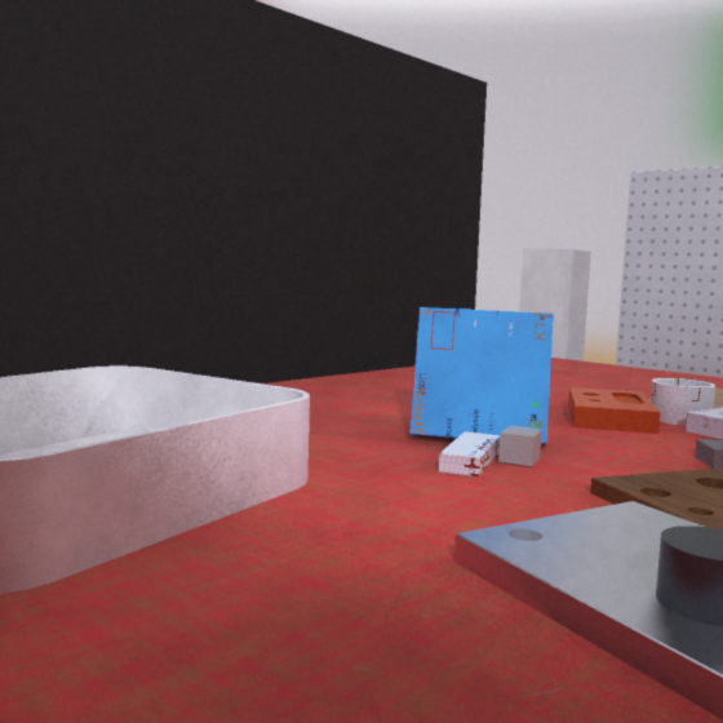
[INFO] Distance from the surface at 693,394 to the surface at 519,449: 8.9 inches
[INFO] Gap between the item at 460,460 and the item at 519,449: 0.2 inches
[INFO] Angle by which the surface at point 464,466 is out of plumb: 0 deg
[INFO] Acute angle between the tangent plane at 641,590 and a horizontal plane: 0 deg
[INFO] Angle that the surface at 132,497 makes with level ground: 90 deg
